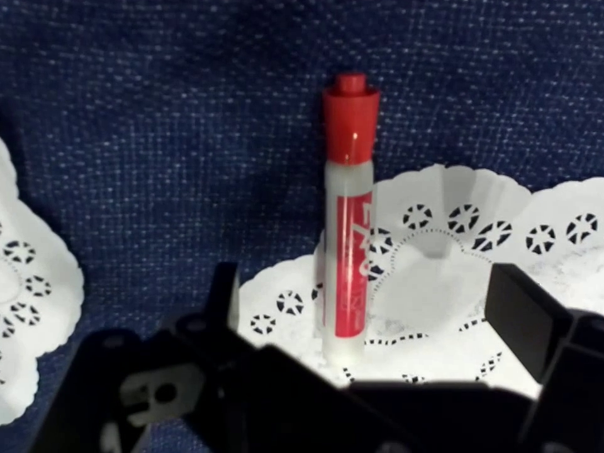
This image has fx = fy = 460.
1. Point [275, 29] and point [206, 214]: distance?
Options: 118 mm | 67 mm
67 mm
2. The red marker near [348, 251] and the doily near [435, 284]: distance?
Options: 49 mm | 105 mm
49 mm
3. Point [61, 358] and point [464, 292]: distance?
Options: 95 mm | 176 mm
176 mm
4. Point [297, 246] and point [518, 321]: distance?
Options: 27 mm | 132 mm | 46 mm | 77 mm
77 mm
5. Camera distance of the doily near [435, 284]?
Options: 190 mm | 386 mm
190 mm
